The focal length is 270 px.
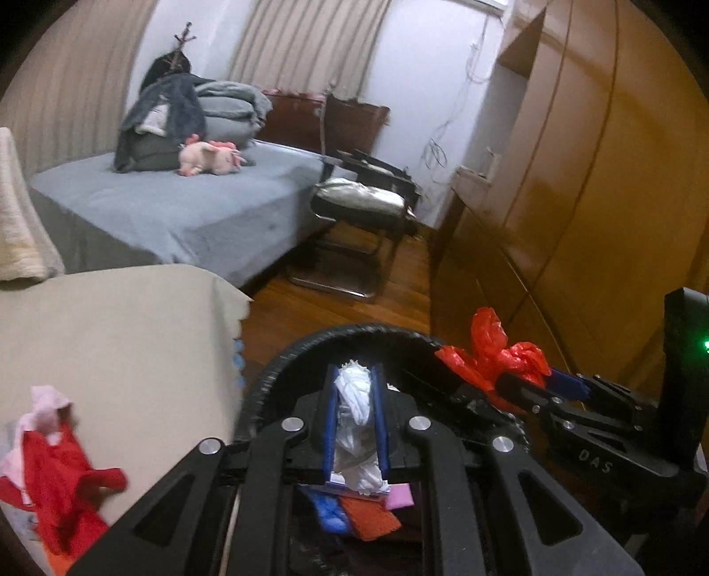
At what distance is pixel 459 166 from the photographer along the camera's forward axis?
6.620 feet

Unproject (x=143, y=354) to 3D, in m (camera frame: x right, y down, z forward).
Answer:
(-0.239, 0.059, 0.237)

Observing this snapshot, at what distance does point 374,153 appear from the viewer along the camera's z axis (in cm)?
215.3

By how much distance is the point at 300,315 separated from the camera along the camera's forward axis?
3.774 ft

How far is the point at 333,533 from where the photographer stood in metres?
0.257

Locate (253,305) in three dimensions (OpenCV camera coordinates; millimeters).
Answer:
(-431, 15, 1108)

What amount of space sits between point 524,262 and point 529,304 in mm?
140

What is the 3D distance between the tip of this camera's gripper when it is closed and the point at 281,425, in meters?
0.059

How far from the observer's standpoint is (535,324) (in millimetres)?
491

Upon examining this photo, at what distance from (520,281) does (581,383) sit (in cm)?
55.5

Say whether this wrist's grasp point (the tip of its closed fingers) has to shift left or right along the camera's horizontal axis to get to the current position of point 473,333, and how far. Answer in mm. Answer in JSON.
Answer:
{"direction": "right", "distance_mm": 85}

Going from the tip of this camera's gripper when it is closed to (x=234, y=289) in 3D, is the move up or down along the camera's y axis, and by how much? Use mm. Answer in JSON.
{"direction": "up", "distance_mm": 56}

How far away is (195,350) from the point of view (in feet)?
0.892

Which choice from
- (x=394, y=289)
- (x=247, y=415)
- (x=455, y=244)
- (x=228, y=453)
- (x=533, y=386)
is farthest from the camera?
(x=394, y=289)

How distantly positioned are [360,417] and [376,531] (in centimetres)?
29.3

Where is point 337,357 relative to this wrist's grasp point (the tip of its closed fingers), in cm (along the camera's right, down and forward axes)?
(-2.1, 3.6, 21.3)

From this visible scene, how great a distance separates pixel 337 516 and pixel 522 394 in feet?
0.963

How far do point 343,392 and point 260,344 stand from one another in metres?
0.927

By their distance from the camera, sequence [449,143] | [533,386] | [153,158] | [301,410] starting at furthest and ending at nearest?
[449,143] > [153,158] > [533,386] > [301,410]

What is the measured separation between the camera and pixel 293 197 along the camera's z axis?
3.760ft

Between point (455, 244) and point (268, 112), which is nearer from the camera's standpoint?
point (455, 244)

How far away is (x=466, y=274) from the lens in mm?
1080

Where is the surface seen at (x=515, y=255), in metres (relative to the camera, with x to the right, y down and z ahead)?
(0.470, -0.136, 0.687)

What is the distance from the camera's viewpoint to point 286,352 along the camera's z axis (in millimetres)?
295

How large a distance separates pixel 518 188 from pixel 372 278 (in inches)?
37.32

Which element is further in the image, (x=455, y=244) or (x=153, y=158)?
(x=455, y=244)

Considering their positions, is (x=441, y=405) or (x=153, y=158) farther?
(x=153, y=158)
